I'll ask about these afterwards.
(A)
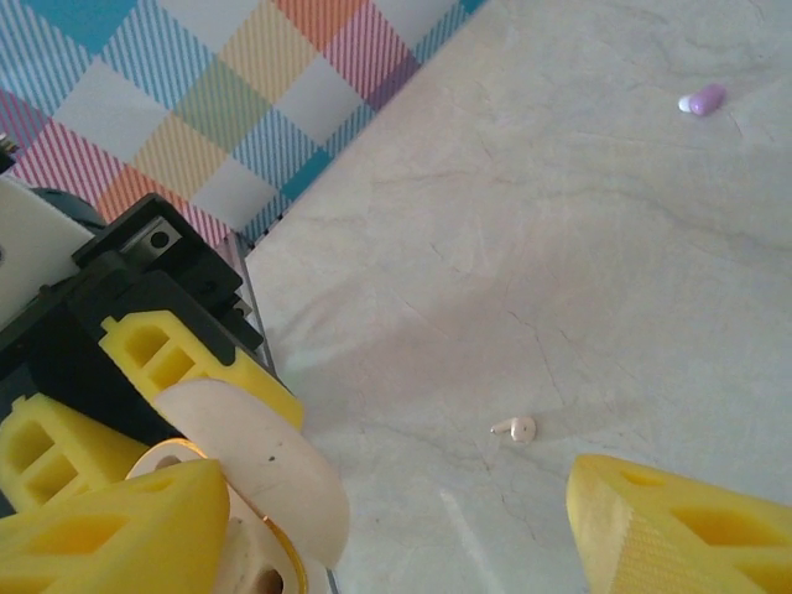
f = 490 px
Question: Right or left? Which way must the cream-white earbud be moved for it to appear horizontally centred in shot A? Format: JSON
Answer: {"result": "left"}

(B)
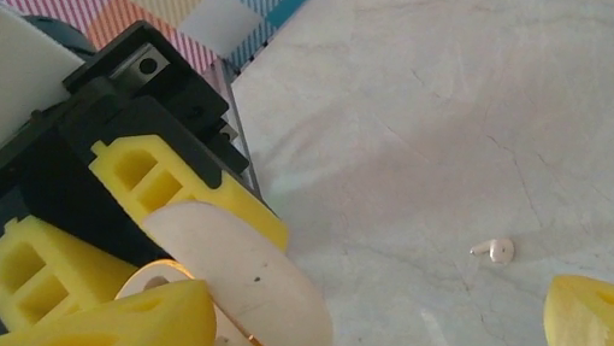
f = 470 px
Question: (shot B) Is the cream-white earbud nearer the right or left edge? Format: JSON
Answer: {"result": "right"}

